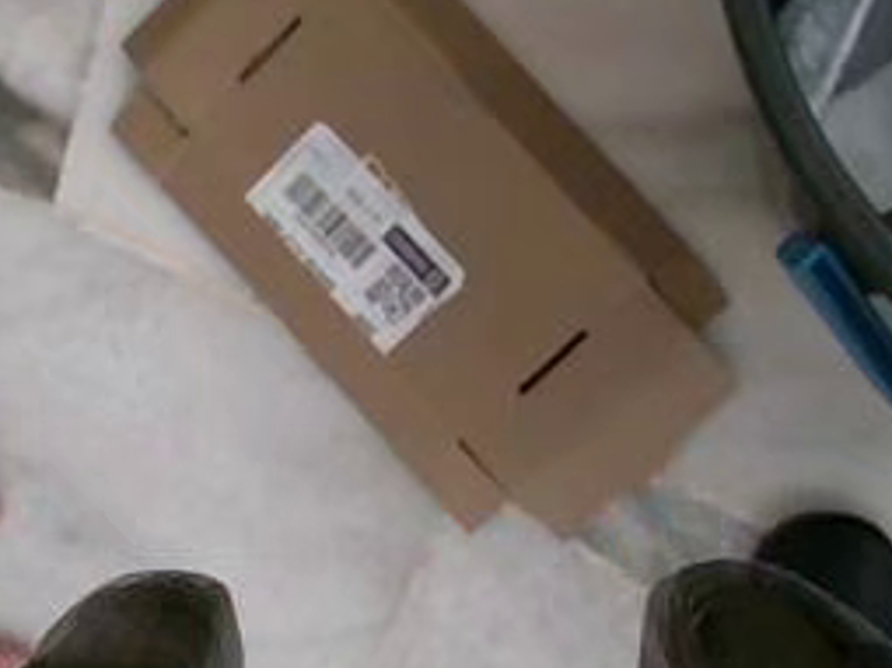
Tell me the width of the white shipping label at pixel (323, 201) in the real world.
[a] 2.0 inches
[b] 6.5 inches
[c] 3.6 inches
[a] 2.0 inches

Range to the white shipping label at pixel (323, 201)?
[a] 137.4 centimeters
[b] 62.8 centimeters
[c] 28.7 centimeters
[b] 62.8 centimeters

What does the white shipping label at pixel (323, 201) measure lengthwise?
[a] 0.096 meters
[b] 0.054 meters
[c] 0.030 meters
[a] 0.096 meters

